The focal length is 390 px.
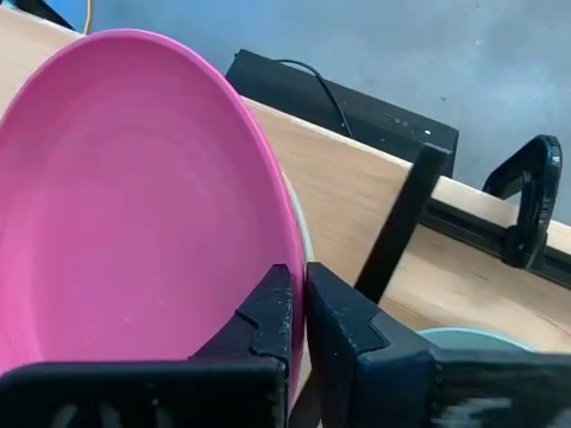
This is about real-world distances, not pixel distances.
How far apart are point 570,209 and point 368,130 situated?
706mm

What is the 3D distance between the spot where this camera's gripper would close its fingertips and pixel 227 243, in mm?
30

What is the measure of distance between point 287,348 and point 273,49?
1393 millimetres

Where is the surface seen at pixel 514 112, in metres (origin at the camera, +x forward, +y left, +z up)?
(1.134, -0.650, 0.290)

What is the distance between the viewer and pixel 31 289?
0.170 m

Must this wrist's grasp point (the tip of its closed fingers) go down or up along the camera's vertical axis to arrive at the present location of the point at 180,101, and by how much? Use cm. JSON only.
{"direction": "up", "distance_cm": 5.7}

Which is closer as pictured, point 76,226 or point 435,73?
point 76,226

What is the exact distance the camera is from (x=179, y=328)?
13.5 cm

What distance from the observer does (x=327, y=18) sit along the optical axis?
4.298 feet

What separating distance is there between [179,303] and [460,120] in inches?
47.06

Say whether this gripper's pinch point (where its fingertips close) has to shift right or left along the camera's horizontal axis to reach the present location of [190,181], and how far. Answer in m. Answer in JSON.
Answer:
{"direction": "left", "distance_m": 0.037}

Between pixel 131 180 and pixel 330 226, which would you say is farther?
pixel 330 226

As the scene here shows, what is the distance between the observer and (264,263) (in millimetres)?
118

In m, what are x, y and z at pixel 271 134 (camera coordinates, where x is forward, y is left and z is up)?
(0.199, 0.007, 0.041)

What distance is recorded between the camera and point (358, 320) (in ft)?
0.238

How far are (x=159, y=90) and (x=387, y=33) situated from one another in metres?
1.297

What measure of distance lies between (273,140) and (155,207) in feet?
0.257

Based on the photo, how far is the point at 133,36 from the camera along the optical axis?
129 mm

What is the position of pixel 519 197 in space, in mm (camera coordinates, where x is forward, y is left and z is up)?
(328, -192, 13)

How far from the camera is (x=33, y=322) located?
0.167m

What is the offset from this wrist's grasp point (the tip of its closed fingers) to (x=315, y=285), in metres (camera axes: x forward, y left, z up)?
(-0.020, -0.003, 0.002)

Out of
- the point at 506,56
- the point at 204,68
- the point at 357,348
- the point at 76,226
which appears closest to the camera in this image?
the point at 357,348

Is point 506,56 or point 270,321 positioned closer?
point 270,321

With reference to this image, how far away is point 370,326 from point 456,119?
4.018 feet

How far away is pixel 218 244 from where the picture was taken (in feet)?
0.421

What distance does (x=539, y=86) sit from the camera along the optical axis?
3.729ft

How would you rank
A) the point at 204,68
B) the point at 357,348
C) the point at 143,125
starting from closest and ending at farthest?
1. the point at 357,348
2. the point at 204,68
3. the point at 143,125
